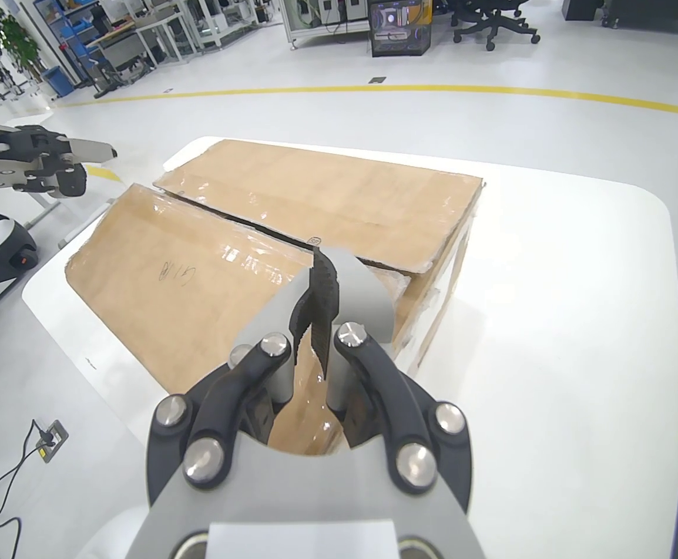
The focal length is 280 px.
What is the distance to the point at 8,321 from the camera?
4.354ft

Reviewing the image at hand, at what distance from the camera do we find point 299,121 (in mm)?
1986

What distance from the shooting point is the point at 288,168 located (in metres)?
0.253

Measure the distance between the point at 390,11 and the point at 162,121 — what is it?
231.3cm

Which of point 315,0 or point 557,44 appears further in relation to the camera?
point 315,0

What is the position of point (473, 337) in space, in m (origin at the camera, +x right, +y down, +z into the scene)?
(0.143, 0.063, 0.313)

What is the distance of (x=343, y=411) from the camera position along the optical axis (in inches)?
3.72

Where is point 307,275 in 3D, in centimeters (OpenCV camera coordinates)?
(-1.4, -0.2, 12.2)

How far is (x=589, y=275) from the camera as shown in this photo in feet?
1.075

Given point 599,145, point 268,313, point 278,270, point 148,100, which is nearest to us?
point 268,313

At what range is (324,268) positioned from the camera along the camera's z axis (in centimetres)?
11.1

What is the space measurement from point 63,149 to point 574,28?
141.91 inches

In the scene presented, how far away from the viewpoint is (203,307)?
176 mm

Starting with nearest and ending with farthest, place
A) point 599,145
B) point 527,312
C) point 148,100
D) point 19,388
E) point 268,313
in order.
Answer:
point 268,313
point 527,312
point 19,388
point 599,145
point 148,100

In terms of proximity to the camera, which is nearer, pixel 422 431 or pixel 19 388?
pixel 422 431

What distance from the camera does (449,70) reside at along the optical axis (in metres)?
2.021

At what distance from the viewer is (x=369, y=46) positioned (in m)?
2.587

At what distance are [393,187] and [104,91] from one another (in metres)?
5.592

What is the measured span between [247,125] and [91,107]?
131.30 inches

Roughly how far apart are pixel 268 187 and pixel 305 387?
0.169 m

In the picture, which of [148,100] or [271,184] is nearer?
[271,184]

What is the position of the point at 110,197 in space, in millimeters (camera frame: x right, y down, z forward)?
(-1665, -595, 1867)

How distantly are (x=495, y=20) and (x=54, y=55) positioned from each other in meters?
5.886
